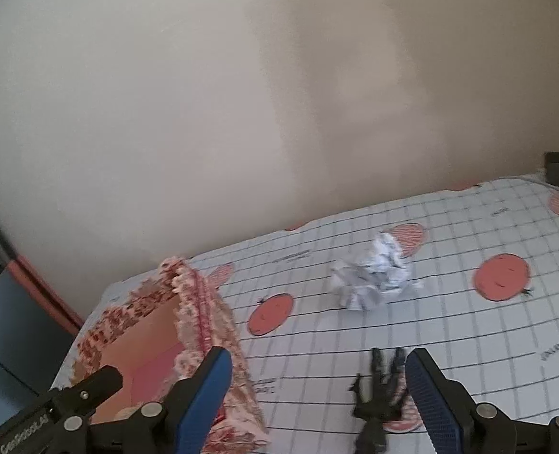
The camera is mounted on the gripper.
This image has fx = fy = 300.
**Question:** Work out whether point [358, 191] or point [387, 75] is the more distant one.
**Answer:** Point [358, 191] is farther.

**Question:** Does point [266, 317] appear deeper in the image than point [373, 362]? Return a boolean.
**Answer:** true

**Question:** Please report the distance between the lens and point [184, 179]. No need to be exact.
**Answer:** Point [184, 179] sits about 597 mm away.

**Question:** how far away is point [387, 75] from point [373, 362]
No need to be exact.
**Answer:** I'd say 399 mm.

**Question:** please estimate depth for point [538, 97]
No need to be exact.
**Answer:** Close to 306 mm.

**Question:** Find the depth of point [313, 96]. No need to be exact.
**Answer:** Looks like 443 mm.

